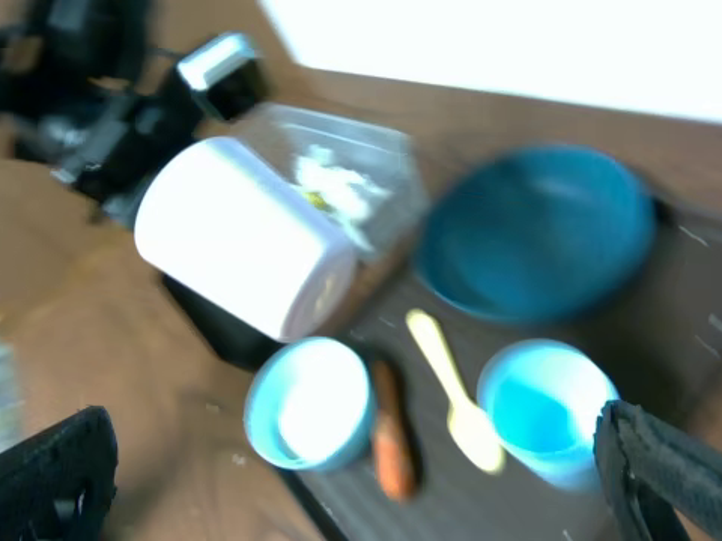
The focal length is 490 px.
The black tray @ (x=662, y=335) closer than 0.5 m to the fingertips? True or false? True
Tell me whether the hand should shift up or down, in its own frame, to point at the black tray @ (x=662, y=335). Down
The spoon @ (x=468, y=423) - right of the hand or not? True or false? True
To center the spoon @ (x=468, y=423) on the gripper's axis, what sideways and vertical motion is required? 0.098 m to the right, 0.207 m down
